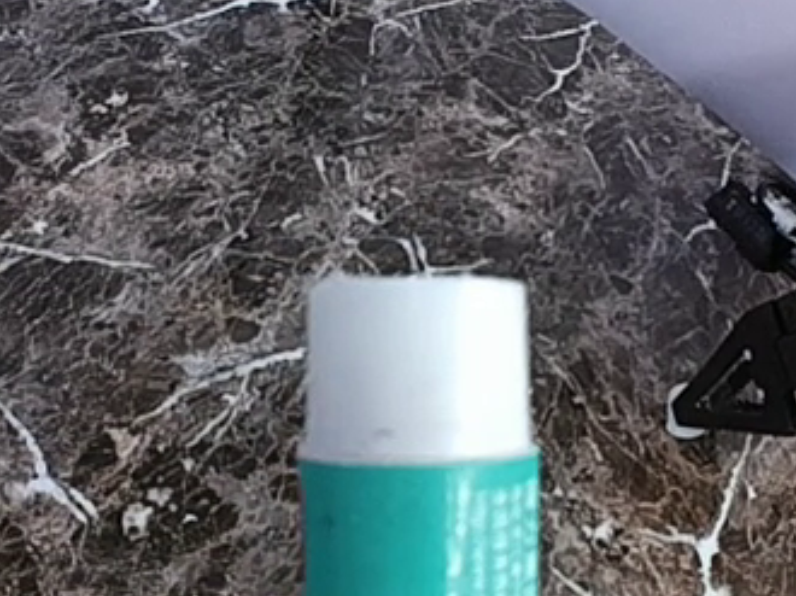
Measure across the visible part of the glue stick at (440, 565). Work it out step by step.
Actual size ~ 2.2 cm
Endpoints: (307, 565), (539, 565)
Size in the image = 539 - 307 = 232 px
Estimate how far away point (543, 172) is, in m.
0.560
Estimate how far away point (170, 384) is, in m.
0.365
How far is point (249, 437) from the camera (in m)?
0.364
